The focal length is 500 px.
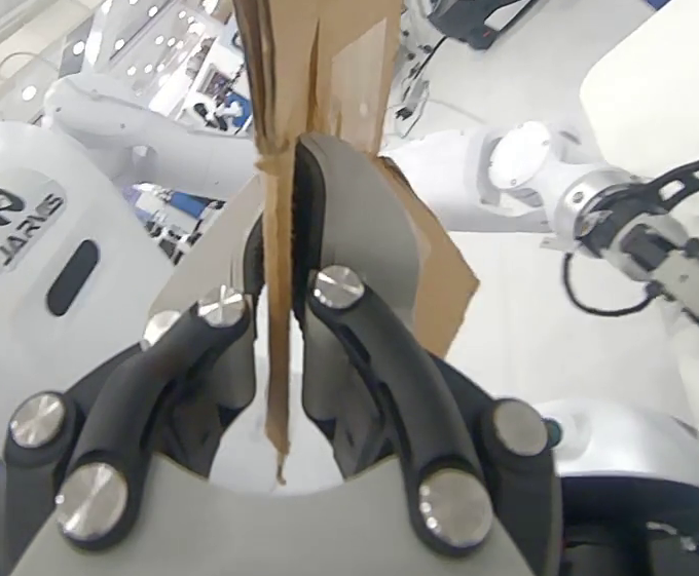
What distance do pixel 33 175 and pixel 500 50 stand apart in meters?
2.67

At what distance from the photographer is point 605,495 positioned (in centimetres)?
80.0

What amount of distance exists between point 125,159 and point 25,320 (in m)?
0.29

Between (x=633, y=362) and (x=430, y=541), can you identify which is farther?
(x=633, y=362)

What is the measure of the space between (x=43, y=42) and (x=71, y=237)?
5.46 meters

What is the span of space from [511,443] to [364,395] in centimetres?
2.1

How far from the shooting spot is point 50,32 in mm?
4336

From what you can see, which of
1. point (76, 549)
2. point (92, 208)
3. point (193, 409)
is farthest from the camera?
point (92, 208)

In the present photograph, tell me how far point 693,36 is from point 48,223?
71.7 centimetres

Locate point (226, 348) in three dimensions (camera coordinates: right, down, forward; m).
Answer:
(-0.019, 0.010, 0.083)

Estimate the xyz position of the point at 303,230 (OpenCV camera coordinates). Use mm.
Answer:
(-8, -12, 106)

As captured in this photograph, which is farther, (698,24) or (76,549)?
(698,24)

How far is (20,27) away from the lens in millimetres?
4226

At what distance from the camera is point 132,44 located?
485.3 centimetres

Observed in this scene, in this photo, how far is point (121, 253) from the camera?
0.41 meters

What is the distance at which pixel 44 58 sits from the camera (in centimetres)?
427.9

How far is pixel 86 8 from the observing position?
455.0 cm

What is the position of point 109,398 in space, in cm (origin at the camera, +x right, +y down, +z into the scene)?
(-3.4, 1.6, 7.1)

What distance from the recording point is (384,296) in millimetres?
101

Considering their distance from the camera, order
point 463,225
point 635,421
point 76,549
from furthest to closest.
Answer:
point 635,421 → point 463,225 → point 76,549

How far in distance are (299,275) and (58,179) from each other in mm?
349

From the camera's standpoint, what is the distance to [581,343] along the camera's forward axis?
1411 mm

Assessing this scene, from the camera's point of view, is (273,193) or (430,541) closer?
(430,541)
